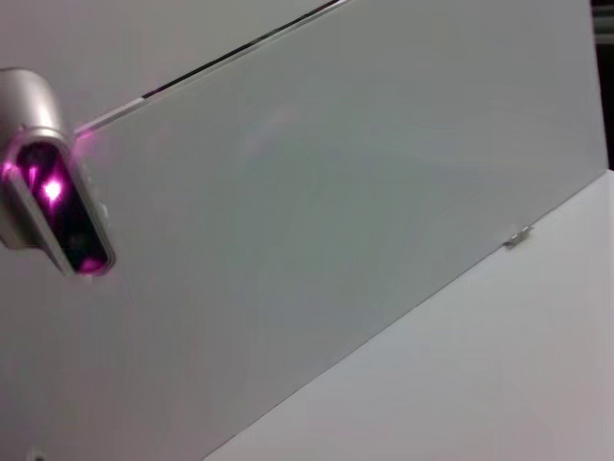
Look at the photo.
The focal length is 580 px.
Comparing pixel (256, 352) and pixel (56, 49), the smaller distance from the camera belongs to pixel (56, 49).
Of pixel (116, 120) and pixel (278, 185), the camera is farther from pixel (278, 185).
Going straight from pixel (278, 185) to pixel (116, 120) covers 0.179 m.
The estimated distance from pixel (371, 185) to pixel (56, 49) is 0.361 m.
